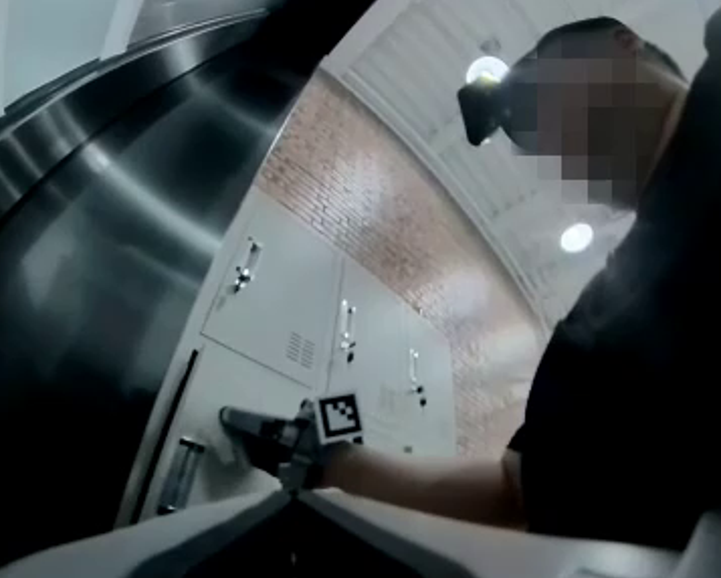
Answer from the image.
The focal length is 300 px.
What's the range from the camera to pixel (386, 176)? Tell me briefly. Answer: The z-distance from the camera to pixel (386, 176) is 2.87m.
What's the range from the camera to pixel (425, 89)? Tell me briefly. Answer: The z-distance from the camera to pixel (425, 89) is 3.99m.
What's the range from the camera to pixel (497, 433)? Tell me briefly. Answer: The z-distance from the camera to pixel (497, 433) is 2.28m.
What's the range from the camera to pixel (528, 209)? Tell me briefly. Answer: The z-distance from the camera to pixel (528, 209) is 5.02m.
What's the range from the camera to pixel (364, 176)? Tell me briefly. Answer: The z-distance from the camera to pixel (364, 176) is 2.47m.
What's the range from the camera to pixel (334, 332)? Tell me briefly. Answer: The z-distance from the camera to pixel (334, 332) is 0.69m.
